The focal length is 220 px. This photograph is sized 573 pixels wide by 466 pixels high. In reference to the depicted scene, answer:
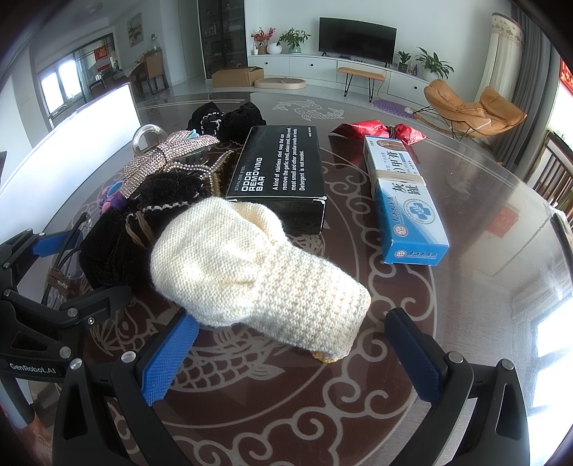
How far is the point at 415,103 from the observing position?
5.678 ft

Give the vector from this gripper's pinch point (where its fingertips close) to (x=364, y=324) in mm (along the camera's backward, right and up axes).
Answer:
(21, 39, -6)

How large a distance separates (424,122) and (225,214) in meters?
2.114

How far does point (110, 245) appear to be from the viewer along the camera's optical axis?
97mm

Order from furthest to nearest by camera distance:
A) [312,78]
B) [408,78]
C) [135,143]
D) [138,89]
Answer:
[138,89]
[312,78]
[408,78]
[135,143]

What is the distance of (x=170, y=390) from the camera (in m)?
0.084

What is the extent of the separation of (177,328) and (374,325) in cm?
9.9

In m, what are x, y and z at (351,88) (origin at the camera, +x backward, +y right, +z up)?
(-1.920, 0.684, 1.752)

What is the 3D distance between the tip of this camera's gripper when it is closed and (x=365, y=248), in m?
0.059

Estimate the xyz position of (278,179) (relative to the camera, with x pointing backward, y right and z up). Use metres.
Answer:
(-0.126, -0.007, 0.039)

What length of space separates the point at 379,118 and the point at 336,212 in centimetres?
23.4

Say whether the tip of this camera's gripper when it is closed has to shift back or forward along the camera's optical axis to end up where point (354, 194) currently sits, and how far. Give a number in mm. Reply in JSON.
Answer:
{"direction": "forward", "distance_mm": 39}

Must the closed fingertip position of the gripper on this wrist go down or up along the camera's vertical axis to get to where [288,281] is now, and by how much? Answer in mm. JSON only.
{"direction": "up", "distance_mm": 22}

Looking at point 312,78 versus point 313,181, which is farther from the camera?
point 312,78

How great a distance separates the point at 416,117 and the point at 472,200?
191.5 centimetres

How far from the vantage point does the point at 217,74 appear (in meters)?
2.096

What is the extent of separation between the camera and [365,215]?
154mm

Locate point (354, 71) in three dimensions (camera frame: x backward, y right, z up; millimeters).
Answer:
(-1658, 658, 1779)

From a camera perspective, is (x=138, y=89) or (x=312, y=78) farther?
(x=138, y=89)

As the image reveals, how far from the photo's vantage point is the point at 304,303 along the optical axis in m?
0.086

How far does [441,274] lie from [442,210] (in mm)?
70

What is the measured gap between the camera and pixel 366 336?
104 mm

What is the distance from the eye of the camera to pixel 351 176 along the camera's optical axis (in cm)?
18.2

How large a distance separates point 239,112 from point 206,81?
3.541 m

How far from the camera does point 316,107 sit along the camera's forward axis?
0.293m

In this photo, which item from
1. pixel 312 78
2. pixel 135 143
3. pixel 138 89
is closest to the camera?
pixel 135 143

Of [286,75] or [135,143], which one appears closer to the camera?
[135,143]
